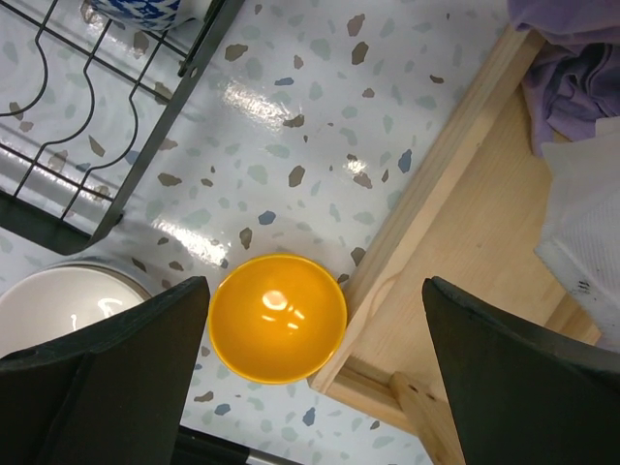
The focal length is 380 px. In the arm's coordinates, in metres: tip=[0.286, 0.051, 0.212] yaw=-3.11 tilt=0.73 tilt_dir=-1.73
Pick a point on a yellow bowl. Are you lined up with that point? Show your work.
Yellow bowl: pixel (276, 320)
Where the gripper would land, going straight down: (278, 222)
Offset right in the image ≈ -0.005 m
Offset up in the image ≈ -0.084 m
Image right, in the arm's axes = (cos(yaw), sin(yaw)) = (cos(-3.11), sin(-3.11)) = (-1.000, -0.032)
Image up, in the arm's axes = (-sin(yaw), cos(yaw)) = (0.032, -1.000)
Move = offset right * image right + offset up * image up = -0.005 * (-1.000, -0.032) + (-0.084) * (0.032, -1.000) = (0.002, 0.084) m
Goal = tip + move = (0.286, 0.051) + (0.002, 0.084) = (0.288, 0.135) m
Length of the move = sqrt(0.002^2 + 0.084^2) = 0.084 m
Lined up (within 0.02 m)? 0.084 >= 0.02, so no
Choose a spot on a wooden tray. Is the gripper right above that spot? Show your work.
Wooden tray: pixel (463, 225)
Where the gripper would land, going straight down: (278, 222)
Offset right in the image ≈ 0.179 m
Offset up in the image ≈ -0.005 m
Image right, in the arm's axes = (cos(yaw), sin(yaw)) = (cos(-3.11), sin(-3.11)) = (-1.000, -0.032)
Image up, in the arm's axes = (-sin(yaw), cos(yaw)) = (0.032, -1.000)
Move = offset right * image right + offset up * image up = 0.179 * (-1.000, -0.032) + (-0.005) * (0.032, -1.000) = (-0.179, -0.001) m
Goal = tip + move = (0.286, 0.051) + (-0.179, -0.001) = (0.107, 0.050) m
Length of the move = sqrt((-0.179)^2 + (-0.001)^2) = 0.179 m
Lined up (within 0.02 m)? 0.179 >= 0.02, so no
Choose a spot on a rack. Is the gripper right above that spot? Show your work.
Rack: pixel (56, 228)
Where the gripper would land, going straight down: (278, 222)
Offset right in the image ≈ -0.175 m
Offset up in the image ≈ 0.003 m
Image right, in the arm's axes = (cos(yaw), sin(yaw)) = (cos(-3.11), sin(-3.11)) = (-1.000, -0.032)
Image up, in the arm's axes = (-sin(yaw), cos(yaw)) = (0.032, -1.000)
Move = offset right * image right + offset up * image up = -0.175 * (-1.000, -0.032) + 0.003 * (0.032, -1.000) = (0.175, 0.003) m
Goal = tip + move = (0.286, 0.051) + (0.175, 0.003) = (0.461, 0.054) m
Length of the move = sqrt(0.175^2 + 0.003^2) = 0.175 m
Lined up (within 0.02 m)? 0.175 >= 0.02, so no
